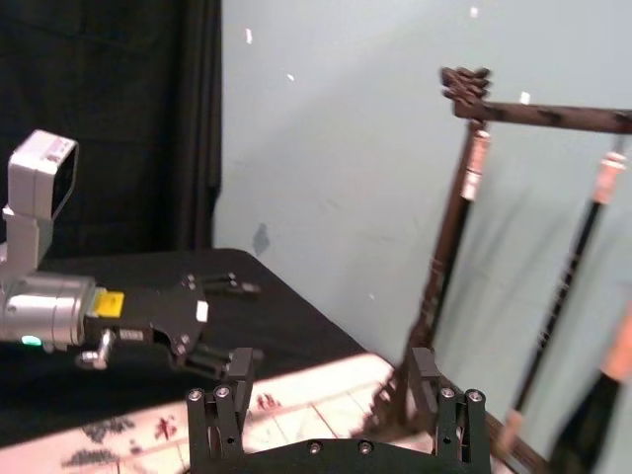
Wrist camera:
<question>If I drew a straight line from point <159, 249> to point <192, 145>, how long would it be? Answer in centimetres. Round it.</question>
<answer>28 centimetres</answer>
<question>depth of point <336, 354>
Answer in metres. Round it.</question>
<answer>0.54 metres</answer>
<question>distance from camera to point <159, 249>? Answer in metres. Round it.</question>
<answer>0.99 metres</answer>
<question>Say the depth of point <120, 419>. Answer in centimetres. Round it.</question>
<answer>38 centimetres</answer>
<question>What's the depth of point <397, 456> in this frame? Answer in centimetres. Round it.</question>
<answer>10 centimetres</answer>
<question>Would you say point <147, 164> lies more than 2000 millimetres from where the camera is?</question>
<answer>no</answer>
